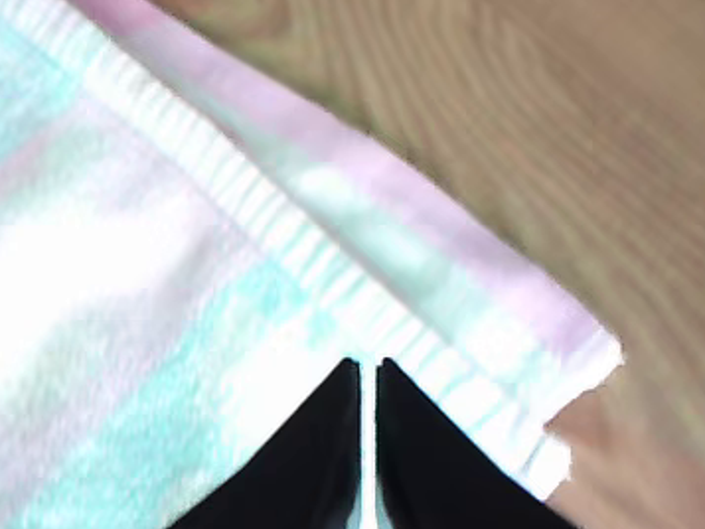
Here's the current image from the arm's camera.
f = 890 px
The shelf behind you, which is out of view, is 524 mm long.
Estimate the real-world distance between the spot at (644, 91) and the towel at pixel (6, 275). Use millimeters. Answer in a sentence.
The real-world distance between the spot at (644, 91) and the towel at pixel (6, 275) is approximately 164 mm.
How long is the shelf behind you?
The shelf behind me is 524 mm long.
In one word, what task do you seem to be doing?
Folding
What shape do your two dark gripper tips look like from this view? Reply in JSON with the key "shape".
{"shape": "triangular"}
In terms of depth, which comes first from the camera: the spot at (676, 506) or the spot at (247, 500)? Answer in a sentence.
Measured from the camera, the closer of the spot at (676, 506) and the spot at (247, 500) is the spot at (247, 500).
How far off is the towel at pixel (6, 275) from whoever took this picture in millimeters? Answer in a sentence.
Seen from the camera, the towel at pixel (6, 275) lies at a depth of 230 mm.
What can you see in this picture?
I see a pastel striped cloth with folded layers lying on a brown wood-grain surface, with the dark tips of my gripper at the bottom of the view.
